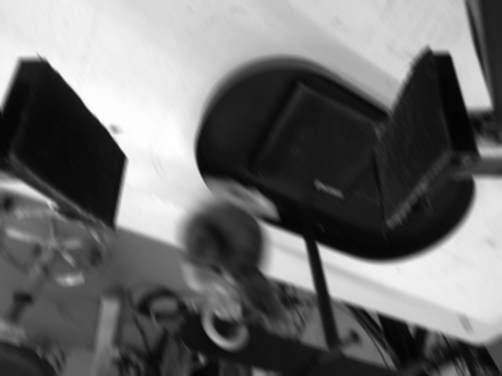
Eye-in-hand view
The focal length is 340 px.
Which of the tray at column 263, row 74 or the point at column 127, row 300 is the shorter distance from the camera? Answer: tray at column 263, row 74
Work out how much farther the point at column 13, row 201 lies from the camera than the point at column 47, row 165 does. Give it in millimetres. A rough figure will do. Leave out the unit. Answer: 1129
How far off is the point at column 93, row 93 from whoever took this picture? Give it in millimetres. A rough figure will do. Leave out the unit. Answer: 298
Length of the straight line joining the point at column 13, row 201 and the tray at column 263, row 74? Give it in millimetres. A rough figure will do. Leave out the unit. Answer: 1239
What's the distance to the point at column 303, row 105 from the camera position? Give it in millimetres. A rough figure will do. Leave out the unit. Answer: 285
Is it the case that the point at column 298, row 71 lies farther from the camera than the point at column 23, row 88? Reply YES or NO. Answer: YES
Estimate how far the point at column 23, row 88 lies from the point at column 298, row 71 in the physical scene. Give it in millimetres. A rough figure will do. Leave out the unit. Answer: 231
